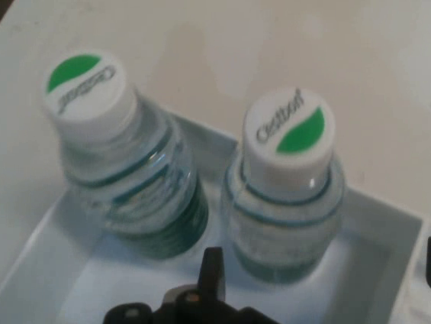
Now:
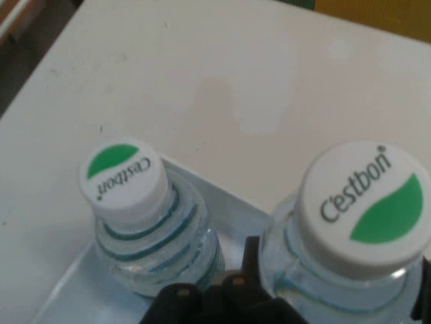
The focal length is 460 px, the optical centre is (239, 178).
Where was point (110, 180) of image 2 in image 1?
[71, 92]
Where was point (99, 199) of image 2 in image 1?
[60, 112]
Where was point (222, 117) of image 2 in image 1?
[197, 64]
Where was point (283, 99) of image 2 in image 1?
[259, 42]
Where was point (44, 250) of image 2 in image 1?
[20, 209]
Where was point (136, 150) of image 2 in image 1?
[99, 59]
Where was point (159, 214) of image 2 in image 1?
[129, 132]
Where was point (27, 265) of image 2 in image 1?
[4, 225]
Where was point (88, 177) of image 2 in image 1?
[49, 91]
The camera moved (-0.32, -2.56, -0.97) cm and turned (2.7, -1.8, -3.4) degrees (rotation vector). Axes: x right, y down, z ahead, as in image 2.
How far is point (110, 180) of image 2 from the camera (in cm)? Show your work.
Match in image 1: (71, 92)
Lens distortion: small
Without the rotation = (71, 92) rotated by (-2.7, 1.8, 3.4) degrees = (93, 106)
Shift in y = 106 − 180 = -74 px
Pixels from centre = 106 − 178 = -72 px
Depth = (focal length × move down − pixels from centre × move ahead) / shift = (460 × (-2.56) − (-72) × (-0.97)) / (-74) = (-1177.6 − 69.84) / (-74) = -1247.44 / (-74) = 16.9 cm
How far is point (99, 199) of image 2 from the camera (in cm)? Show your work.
Match in image 1: (60, 112)
Lens distortion: small
Without the rotation = (60, 112) rotated by (-2.7, 1.8, 3.4) degrees = (81, 125)
Shift in y = 125 − 199 = -74 px
Pixels from centre = 125 − 178 = -53 px
Depth = (focal length × move down − pixels from centre × move ahead) / shift = (460 × (-2.56) − (-53) × (-0.97)) / (-74) = (-1177.6 − 51.41) / (-74) = -1229.01 / (-74) = 16.6 cm
